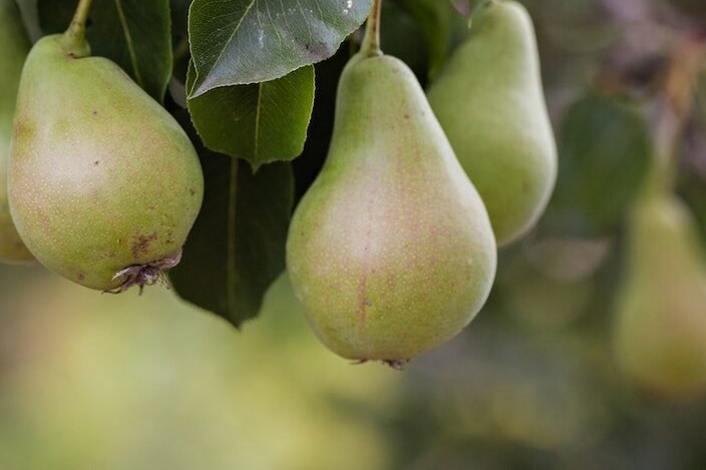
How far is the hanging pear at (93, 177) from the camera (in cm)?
116.0
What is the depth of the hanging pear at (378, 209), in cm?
117.7
